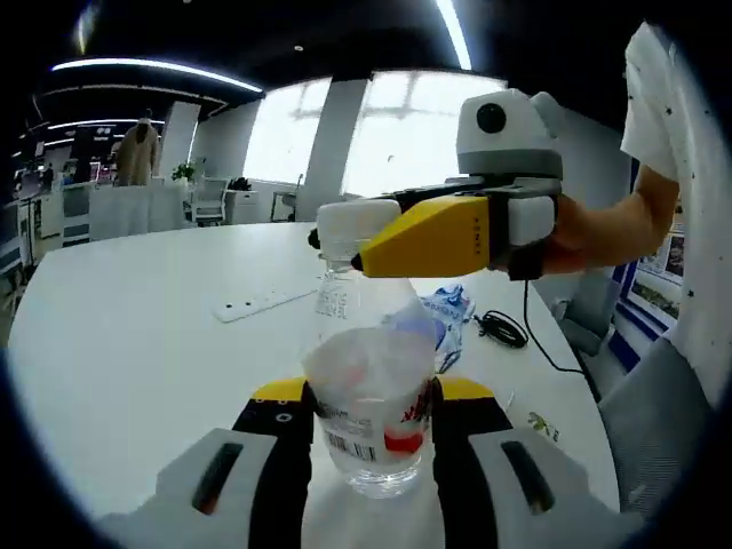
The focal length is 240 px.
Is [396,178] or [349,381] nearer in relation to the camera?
[349,381]

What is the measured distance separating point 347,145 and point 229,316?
2.955 m

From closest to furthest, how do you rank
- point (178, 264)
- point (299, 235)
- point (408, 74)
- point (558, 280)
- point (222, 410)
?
point (222, 410), point (178, 264), point (299, 235), point (558, 280), point (408, 74)

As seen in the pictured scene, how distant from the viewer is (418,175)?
2479mm

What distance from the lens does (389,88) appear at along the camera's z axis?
240.1 centimetres

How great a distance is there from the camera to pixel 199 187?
2.288 meters

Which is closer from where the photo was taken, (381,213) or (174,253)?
(381,213)

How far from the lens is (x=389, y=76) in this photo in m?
2.358

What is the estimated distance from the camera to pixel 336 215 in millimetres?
85

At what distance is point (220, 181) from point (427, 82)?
9.382ft

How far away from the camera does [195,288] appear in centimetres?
33.8

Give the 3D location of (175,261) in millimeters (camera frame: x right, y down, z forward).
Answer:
(-448, -23, 411)

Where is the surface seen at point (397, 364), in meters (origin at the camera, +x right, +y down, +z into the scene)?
(0.009, 0.034, 0.083)

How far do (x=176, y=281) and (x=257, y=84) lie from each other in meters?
4.663

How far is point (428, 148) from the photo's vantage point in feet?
7.743

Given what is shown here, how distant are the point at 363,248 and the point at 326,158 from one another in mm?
3266

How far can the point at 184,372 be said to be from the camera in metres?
0.180

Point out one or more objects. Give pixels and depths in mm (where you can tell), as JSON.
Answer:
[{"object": "white power strip", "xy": [264, 304], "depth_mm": 361}, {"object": "clear plastic water bottle", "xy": [373, 395]}, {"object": "white table", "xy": [137, 342]}, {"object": "black cable", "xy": [503, 331]}]
